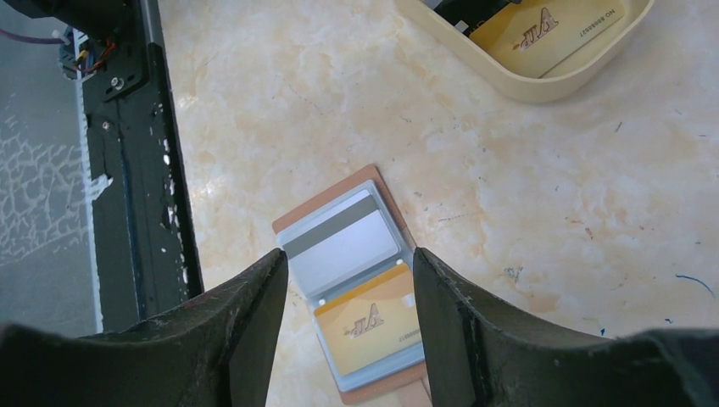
Q: In order to align with the yellow card at pixel column 535, row 33, should the arm translate left or right? Reply in plain English.
A: With respect to the fingers, the yellow card at pixel column 535, row 33 is located on the right.
Q: The yellow-orange VIP card at pixel column 368, row 322 closer than 0.2m to the fingertips? (yes/no)
A: Yes
Q: gripper pushed 0.1m where it points... still short of the yellow card at pixel column 535, row 33? (yes/no)
A: Yes
